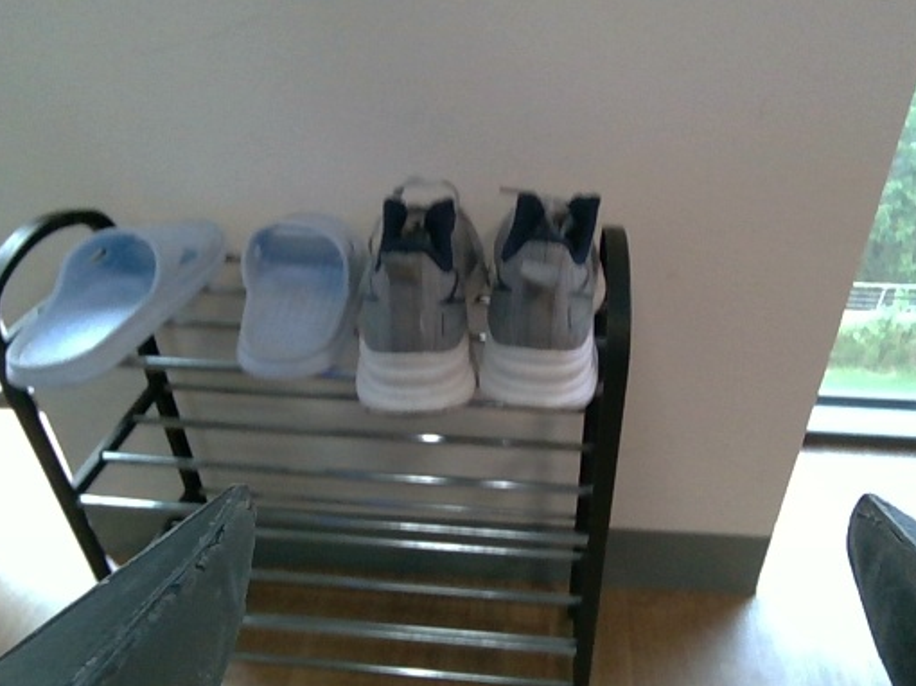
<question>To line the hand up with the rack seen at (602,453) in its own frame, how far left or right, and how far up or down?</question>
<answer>It's 6.6 cm to the right and 24.3 cm down.</answer>
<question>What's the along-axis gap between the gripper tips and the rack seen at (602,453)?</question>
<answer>The rack seen at (602,453) is 32.3 cm ahead.</answer>
